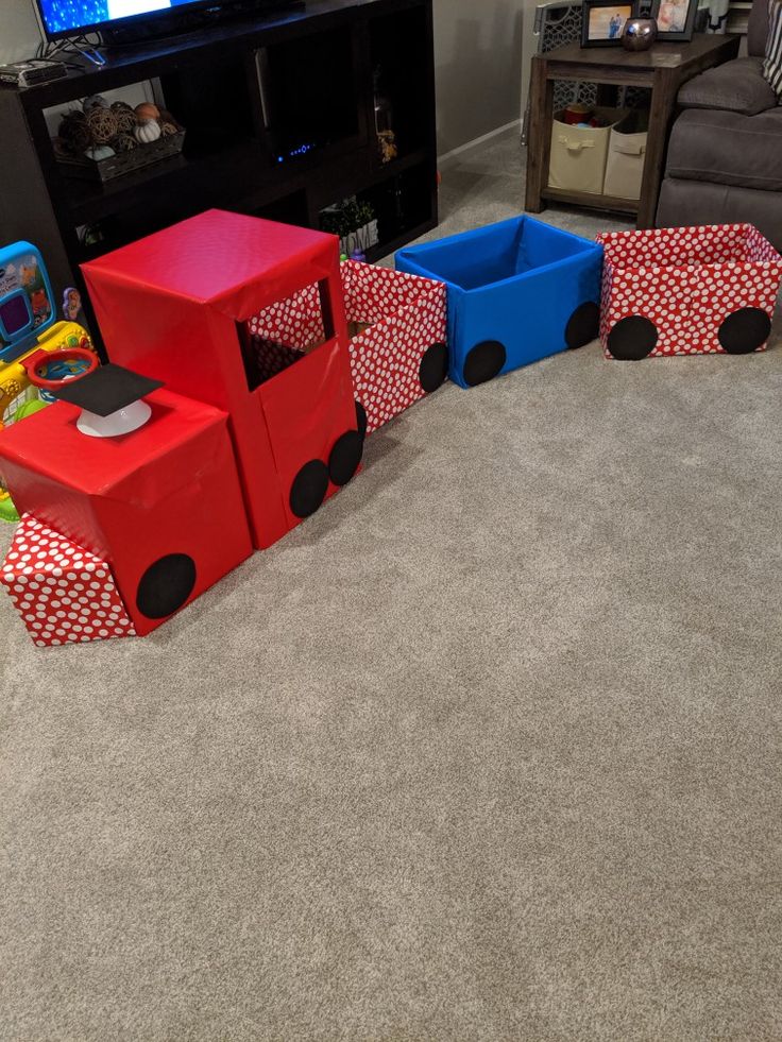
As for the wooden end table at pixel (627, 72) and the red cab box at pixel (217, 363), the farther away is the wooden end table.
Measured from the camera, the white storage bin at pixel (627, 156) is 12.4 feet away.
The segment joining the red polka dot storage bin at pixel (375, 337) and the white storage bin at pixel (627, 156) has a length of 4.4 feet.
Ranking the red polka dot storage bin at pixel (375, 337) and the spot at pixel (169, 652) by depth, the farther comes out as the red polka dot storage bin at pixel (375, 337).
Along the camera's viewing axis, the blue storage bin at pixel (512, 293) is 10.0 feet out.
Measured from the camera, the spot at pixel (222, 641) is 8.2 feet away.
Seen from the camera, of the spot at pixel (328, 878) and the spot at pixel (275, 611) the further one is the spot at pixel (275, 611).
